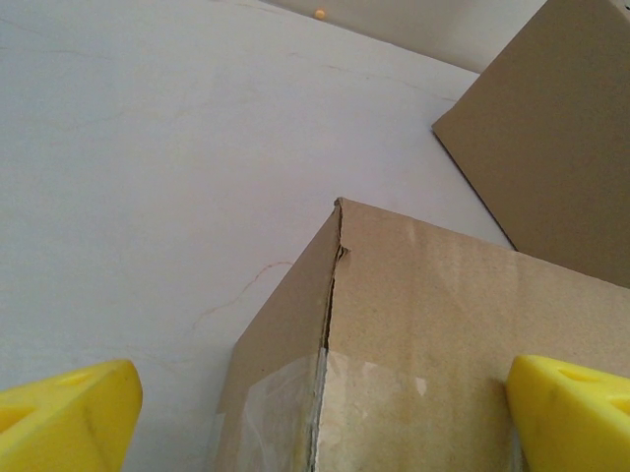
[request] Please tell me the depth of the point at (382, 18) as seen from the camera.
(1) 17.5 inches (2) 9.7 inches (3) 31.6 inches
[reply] 1
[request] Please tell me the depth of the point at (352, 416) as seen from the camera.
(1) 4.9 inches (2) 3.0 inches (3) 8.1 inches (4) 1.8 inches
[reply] 2
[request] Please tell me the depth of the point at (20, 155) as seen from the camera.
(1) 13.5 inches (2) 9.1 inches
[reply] 2
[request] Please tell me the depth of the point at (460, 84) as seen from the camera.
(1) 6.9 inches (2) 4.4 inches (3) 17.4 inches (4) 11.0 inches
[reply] 3
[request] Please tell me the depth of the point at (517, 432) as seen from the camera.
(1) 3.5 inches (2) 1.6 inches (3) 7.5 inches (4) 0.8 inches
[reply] 1
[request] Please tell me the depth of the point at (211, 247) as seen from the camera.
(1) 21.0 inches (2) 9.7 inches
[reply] 2
